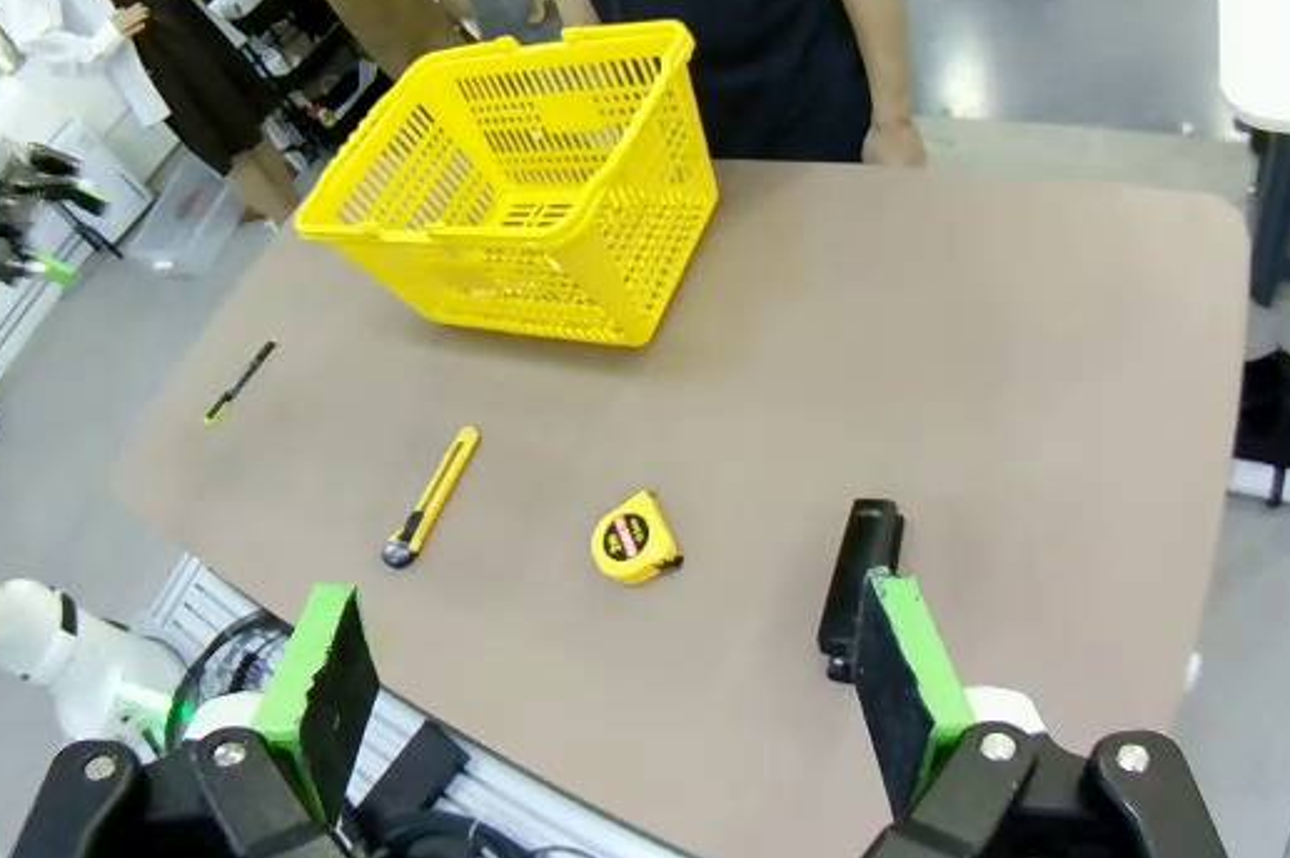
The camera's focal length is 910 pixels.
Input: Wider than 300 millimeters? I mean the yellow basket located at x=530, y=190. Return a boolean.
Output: True
